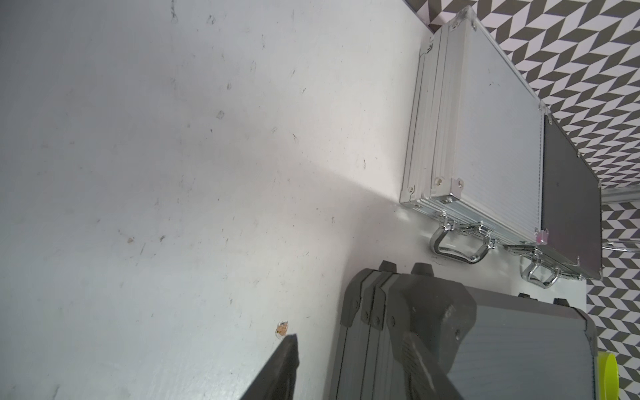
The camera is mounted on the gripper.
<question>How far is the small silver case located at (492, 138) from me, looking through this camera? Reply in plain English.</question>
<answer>25.2 centimetres, roughly.</answer>
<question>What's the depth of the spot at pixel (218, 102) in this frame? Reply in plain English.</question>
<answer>17.2 centimetres.</answer>
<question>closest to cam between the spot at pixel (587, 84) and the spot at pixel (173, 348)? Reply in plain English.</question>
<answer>The spot at pixel (173, 348) is the nearer one.</answer>
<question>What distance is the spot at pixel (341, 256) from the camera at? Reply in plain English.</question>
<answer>About 21.7 centimetres.</answer>
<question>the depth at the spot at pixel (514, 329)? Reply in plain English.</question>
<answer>About 20.5 centimetres.</answer>
